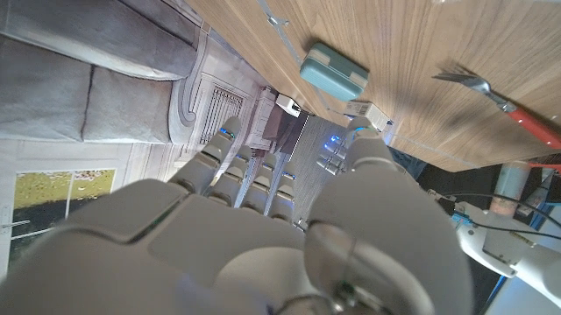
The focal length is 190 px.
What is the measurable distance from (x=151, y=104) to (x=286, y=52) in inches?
14.21

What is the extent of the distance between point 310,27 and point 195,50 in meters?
0.371

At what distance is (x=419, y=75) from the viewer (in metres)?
0.292

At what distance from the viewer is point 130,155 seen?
0.508 meters

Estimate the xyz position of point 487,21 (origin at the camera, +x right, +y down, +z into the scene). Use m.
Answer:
(0.182, -0.117, 0.173)

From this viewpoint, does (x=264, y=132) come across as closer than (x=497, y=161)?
No

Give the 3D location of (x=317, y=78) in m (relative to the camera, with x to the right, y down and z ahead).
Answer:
(0.067, -0.149, 0.366)

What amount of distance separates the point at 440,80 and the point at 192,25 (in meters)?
0.565

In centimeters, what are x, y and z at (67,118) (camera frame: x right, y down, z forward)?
(-41.6, -8.2, 37.8)

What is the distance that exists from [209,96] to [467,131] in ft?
2.188

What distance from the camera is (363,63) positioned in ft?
1.101

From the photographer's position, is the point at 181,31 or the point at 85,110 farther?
the point at 181,31

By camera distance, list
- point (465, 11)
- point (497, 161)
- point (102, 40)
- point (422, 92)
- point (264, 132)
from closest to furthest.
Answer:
point (465, 11)
point (422, 92)
point (102, 40)
point (497, 161)
point (264, 132)

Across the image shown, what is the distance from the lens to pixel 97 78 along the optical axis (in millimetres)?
392

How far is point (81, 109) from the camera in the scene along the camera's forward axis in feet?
1.279

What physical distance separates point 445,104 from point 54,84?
685 millimetres

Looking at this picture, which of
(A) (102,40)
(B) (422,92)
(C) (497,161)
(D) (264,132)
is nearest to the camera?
(B) (422,92)

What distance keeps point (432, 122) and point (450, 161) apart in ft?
1.026

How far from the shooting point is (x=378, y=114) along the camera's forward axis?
0.500 m

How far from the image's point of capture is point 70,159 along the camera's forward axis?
1.339ft

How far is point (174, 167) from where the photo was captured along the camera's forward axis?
63.5 cm

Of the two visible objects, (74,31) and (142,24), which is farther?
(142,24)

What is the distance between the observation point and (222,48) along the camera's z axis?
0.606 meters
